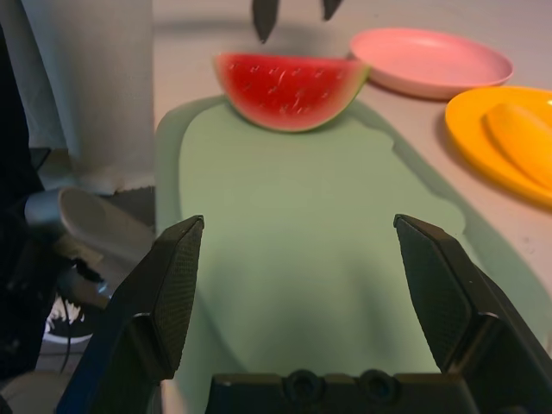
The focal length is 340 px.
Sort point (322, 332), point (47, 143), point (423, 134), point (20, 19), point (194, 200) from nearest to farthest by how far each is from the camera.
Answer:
point (322, 332)
point (194, 200)
point (423, 134)
point (20, 19)
point (47, 143)

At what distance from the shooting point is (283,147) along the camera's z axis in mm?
286

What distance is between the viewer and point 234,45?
45.9 centimetres

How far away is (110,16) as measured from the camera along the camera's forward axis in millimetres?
933

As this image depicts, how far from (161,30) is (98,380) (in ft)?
1.76

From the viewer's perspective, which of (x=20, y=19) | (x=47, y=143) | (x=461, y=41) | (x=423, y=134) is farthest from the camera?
(x=47, y=143)

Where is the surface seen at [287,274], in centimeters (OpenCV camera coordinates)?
(0.9, 3.9, 19.6)

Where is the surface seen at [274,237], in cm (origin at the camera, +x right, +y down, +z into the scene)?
(0.2, 2.0, 21.6)

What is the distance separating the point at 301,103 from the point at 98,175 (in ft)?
4.04

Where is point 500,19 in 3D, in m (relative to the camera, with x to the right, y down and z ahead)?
(0.381, -0.311, 0.557)

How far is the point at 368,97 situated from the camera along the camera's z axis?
1.174 feet

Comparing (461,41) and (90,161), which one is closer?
(461,41)

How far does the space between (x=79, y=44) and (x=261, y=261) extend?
3.483 ft

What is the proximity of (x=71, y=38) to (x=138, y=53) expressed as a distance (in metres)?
0.18

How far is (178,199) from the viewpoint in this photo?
0.791 ft

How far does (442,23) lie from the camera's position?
54.0 cm

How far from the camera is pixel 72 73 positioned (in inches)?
40.06

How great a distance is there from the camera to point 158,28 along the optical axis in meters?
0.50

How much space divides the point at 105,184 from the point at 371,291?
4.471ft

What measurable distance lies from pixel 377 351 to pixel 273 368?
5.1cm

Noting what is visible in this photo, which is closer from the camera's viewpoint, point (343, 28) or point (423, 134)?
point (423, 134)

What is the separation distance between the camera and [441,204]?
9.33 inches

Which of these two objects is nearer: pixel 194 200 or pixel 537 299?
pixel 537 299
